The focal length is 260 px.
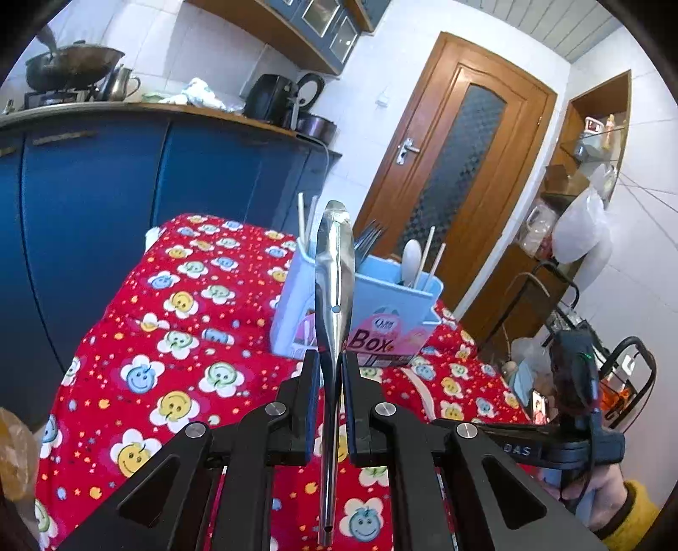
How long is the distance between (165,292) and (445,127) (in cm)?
163.7

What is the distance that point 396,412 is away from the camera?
7.7 centimetres

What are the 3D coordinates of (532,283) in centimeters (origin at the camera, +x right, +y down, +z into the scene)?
(55.6, -1.9, 57.5)

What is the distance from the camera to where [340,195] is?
1.631m

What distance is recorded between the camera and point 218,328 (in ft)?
0.899

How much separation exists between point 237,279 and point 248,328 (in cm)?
7.9

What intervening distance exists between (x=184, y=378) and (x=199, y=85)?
0.838 meters

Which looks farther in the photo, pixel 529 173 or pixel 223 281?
pixel 529 173

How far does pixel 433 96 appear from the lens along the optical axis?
117.7cm

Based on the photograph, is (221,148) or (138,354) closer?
(138,354)

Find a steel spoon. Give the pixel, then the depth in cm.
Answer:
[335,271], 12.7 cm

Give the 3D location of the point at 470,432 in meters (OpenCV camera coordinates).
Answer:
(0.042, 0.044, 0.064)

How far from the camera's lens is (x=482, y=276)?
1.475 m

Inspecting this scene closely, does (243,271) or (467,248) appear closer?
(243,271)

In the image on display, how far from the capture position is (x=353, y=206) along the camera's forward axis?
5.349 ft

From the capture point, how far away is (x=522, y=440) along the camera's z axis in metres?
0.113

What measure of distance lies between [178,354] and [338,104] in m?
1.746

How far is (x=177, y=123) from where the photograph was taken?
47.0 centimetres
